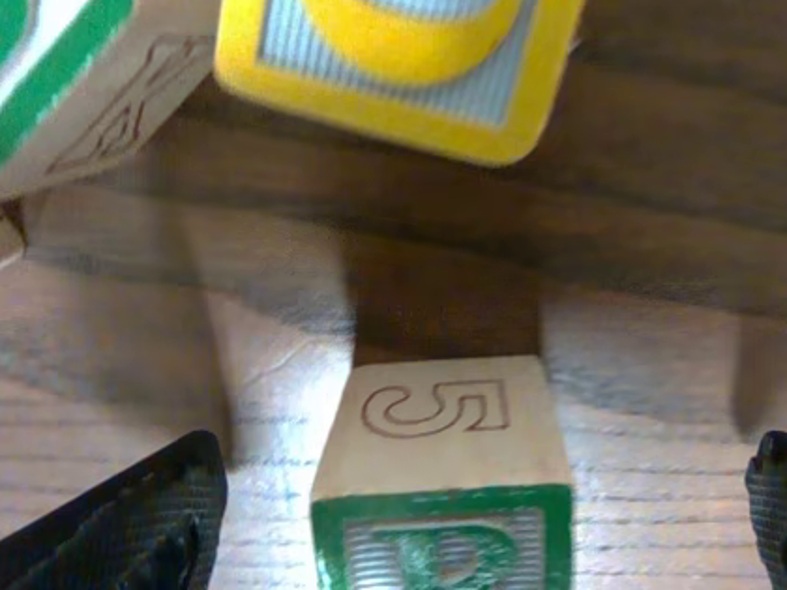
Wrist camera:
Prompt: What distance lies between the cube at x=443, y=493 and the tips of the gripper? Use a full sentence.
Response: Right now, the cube at x=443, y=493 is 30 millimetres from the gripper tips.

